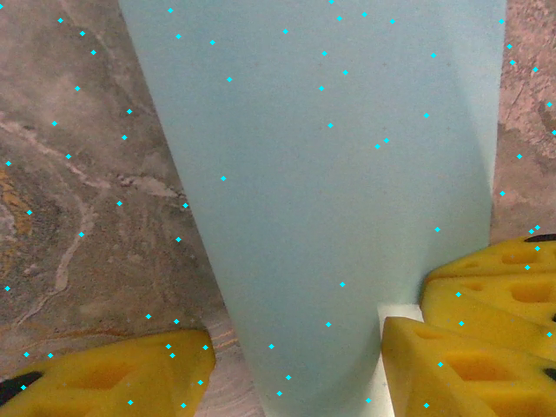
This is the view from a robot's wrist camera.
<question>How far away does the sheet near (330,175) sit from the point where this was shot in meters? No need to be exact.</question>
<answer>0.08 m</answer>
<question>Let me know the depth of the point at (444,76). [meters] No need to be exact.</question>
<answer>0.08 m</answer>
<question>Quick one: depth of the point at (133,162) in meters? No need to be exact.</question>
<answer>0.07 m</answer>
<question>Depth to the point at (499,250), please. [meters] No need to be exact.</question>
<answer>0.11 m</answer>
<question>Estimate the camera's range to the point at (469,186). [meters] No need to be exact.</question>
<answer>0.10 m</answer>
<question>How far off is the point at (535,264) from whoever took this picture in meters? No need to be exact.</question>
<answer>0.10 m</answer>
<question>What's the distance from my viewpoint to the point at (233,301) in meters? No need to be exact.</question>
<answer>0.09 m</answer>
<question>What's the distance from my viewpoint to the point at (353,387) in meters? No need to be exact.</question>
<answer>0.11 m</answer>
